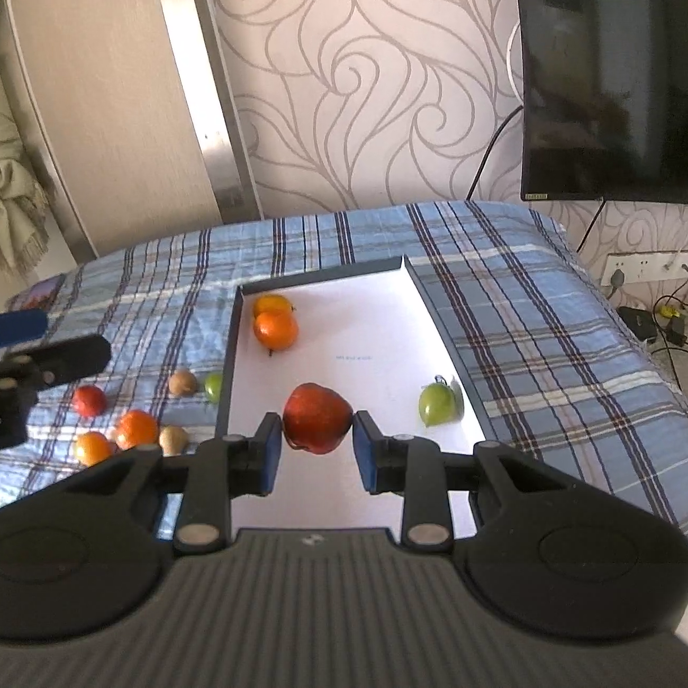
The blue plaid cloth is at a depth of 10.7 inches.
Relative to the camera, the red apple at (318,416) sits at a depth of 5.4 inches.
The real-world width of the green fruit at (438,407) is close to 1.1 inches.
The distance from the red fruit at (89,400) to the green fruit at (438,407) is 12.2 inches.
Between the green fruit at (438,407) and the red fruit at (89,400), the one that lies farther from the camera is the red fruit.
